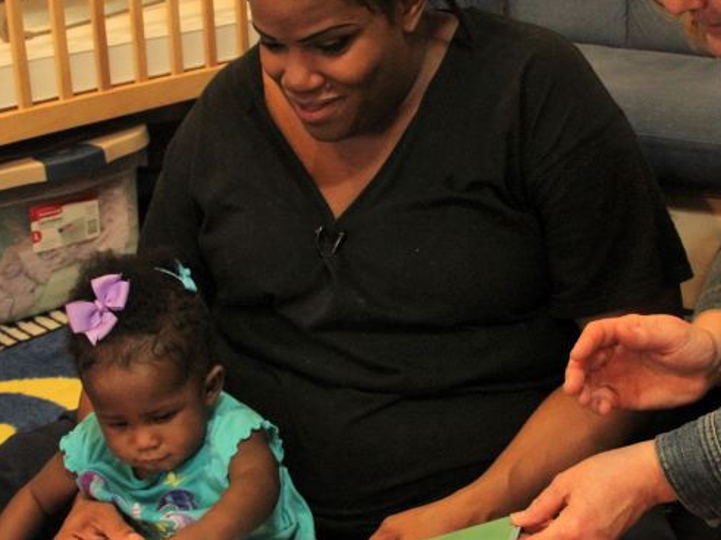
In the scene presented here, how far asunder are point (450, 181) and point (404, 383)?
21 centimetres

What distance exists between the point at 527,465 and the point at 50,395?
3.48 feet

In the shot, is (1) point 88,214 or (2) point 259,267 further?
(1) point 88,214

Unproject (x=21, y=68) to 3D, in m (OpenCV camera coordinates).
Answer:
(-0.59, -0.35, 2.30)

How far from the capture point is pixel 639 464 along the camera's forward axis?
1.14 m

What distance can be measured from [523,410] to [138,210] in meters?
1.57

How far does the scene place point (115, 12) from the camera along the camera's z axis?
2619 mm

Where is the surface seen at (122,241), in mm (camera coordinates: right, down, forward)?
(-463, -55, 2560)

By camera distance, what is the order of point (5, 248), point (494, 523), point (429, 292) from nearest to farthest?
1. point (494, 523)
2. point (429, 292)
3. point (5, 248)

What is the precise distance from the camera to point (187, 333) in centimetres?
129

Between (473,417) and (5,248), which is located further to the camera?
(5,248)

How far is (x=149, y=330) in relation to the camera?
1273 millimetres

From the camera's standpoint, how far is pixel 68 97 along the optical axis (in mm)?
2402

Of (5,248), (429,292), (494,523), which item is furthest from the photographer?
(5,248)

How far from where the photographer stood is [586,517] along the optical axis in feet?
3.63

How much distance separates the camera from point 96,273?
135 centimetres

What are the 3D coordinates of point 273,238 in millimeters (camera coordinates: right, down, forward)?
(-90, -33, 1365)

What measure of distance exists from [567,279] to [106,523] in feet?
1.75

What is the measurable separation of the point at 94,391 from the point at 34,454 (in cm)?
34

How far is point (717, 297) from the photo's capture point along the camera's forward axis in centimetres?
135

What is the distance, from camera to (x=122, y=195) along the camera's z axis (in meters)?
2.56

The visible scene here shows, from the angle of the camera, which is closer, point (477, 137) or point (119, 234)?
point (477, 137)

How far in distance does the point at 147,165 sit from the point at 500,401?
5.58 feet
